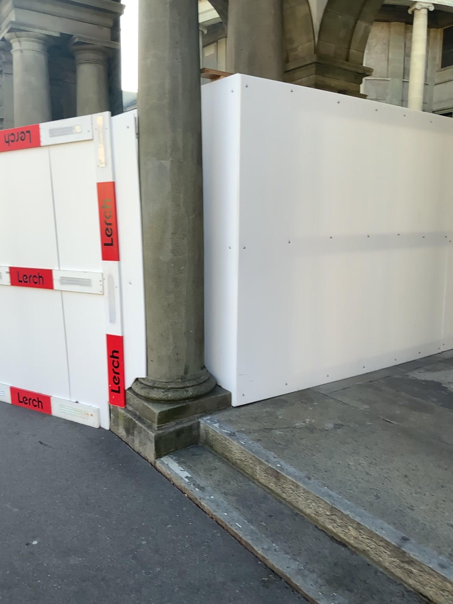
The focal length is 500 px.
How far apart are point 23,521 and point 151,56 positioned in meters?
2.62

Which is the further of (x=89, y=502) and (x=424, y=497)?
(x=89, y=502)

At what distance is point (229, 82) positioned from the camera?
308 centimetres

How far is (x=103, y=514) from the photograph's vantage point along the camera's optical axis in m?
2.54

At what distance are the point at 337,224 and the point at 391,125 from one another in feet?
3.21

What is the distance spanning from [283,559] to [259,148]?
2316 mm

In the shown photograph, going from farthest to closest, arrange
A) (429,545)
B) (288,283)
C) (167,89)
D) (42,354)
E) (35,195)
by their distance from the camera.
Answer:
(42,354)
(35,195)
(288,283)
(167,89)
(429,545)

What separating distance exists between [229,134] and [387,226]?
162 centimetres

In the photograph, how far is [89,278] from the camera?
344 cm

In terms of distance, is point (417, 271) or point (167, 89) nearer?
point (167, 89)

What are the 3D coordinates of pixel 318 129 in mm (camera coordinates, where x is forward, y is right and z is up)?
(3412, 633, 1127)

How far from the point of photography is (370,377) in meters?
4.00

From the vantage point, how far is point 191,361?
10.8 feet

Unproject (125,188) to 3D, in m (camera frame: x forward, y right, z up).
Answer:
(3.14, -0.63, 0.67)

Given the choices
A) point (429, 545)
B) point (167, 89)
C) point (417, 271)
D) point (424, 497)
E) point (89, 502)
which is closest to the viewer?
point (429, 545)

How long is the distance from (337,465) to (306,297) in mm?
1282

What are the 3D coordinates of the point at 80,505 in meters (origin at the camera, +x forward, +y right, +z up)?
(2.63, -0.76, -1.10)

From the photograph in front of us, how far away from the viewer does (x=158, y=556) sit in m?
2.22

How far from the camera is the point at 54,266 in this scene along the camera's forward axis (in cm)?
367

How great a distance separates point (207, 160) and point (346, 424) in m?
1.92

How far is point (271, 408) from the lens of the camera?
334 centimetres

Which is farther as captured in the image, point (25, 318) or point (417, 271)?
point (417, 271)

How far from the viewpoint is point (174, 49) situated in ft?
9.45
